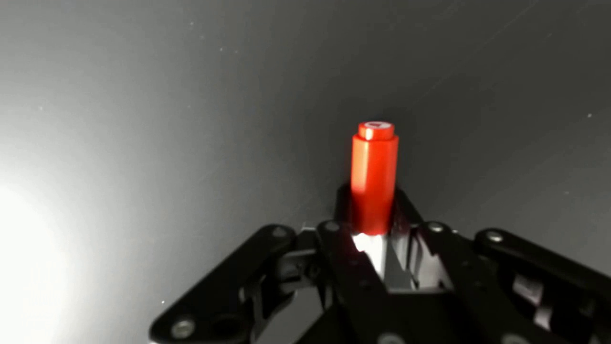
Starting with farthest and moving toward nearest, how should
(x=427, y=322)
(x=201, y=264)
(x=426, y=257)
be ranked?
(x=201, y=264)
(x=426, y=257)
(x=427, y=322)

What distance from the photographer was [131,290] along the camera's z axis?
18.6 centimetres

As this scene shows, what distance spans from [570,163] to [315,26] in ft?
0.451

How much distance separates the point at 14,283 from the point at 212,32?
166 mm

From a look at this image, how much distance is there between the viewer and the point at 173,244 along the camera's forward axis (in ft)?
0.580

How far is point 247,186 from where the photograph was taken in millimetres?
167

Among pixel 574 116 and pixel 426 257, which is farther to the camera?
pixel 574 116

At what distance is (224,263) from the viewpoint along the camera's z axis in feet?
0.348

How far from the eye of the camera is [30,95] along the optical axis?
149 mm

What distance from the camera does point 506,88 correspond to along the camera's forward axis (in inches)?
6.11

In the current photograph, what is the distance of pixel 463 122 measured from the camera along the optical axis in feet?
0.525

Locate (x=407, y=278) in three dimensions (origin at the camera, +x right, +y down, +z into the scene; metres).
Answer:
(0.053, 0.055, 0.185)

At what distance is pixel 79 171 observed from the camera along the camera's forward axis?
0.162 metres

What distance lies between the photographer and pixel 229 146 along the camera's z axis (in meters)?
0.160

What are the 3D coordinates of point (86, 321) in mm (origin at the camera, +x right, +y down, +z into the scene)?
(-121, 81, 192)

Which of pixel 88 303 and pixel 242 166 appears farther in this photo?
pixel 88 303

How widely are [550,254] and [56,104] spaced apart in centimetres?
19.8

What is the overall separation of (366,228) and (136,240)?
114 millimetres

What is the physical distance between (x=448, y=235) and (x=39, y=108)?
0.574 feet

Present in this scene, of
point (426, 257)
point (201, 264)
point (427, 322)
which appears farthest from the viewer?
point (201, 264)

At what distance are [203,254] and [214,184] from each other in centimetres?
4.0

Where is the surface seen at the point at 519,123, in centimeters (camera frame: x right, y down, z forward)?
(9.7, -2.3, 16.1)

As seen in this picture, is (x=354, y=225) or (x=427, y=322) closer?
(x=427, y=322)
